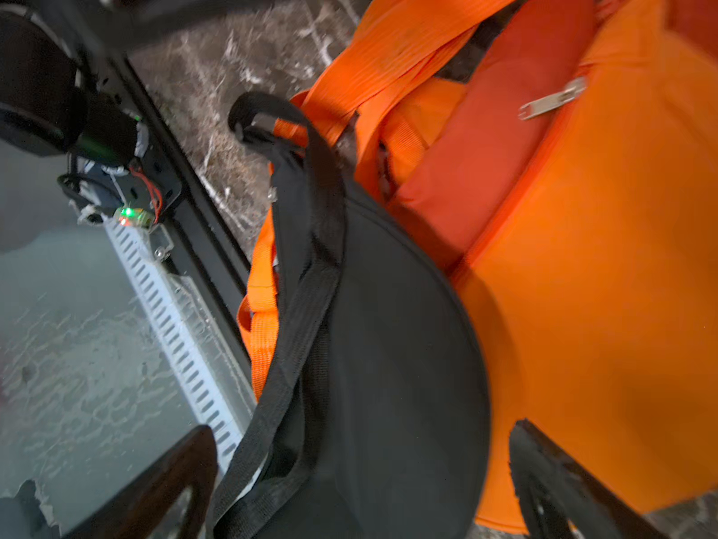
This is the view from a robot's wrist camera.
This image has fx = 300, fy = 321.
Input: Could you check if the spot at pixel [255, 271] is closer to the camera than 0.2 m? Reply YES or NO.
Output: NO
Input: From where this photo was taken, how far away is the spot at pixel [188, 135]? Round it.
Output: about 0.34 m
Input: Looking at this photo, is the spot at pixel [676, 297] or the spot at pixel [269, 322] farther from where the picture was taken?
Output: the spot at pixel [269, 322]
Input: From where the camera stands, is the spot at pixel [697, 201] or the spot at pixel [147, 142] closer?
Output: the spot at pixel [697, 201]
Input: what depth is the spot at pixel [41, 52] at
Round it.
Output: about 0.25 m
